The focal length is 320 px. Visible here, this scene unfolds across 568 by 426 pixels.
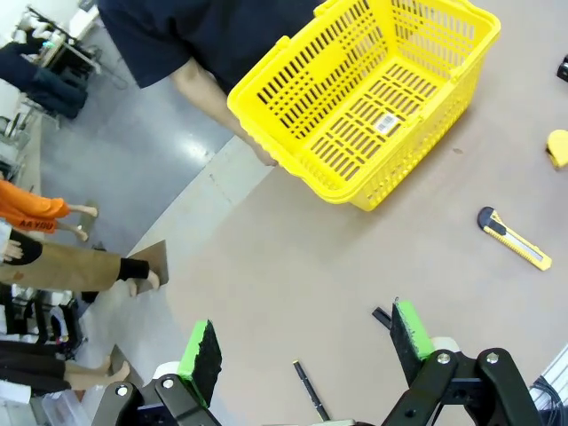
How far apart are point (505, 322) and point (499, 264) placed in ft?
0.29

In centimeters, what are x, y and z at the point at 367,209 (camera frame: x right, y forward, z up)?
(13.4, 49.1, 0.7)

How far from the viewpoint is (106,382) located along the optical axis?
1653 mm

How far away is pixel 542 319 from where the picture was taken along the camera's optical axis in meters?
0.34

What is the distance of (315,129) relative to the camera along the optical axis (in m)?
0.58

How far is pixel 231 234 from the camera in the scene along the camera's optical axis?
2.048 ft

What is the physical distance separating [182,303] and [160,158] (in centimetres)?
186.1

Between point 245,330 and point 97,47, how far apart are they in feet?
16.62

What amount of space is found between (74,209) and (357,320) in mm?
2602

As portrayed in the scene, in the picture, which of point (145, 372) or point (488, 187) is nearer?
point (488, 187)

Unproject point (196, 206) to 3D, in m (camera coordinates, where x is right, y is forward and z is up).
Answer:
(-0.517, 1.894, 0.050)

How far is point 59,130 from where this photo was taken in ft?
11.96

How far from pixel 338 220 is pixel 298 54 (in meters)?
0.28

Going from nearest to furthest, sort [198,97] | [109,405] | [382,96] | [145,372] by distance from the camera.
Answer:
[109,405] → [382,96] → [198,97] → [145,372]

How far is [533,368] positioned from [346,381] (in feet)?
0.98

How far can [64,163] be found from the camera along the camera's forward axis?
3.17 meters

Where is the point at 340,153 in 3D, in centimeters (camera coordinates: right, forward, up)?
(10.4, 56.2, 11.0)

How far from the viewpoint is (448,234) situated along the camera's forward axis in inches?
17.60

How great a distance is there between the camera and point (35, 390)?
1071mm

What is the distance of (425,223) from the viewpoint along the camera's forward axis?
0.47 m

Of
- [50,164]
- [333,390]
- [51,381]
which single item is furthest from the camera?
[50,164]

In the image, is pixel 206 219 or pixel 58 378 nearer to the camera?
pixel 58 378

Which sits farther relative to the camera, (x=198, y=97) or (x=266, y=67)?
(x=198, y=97)
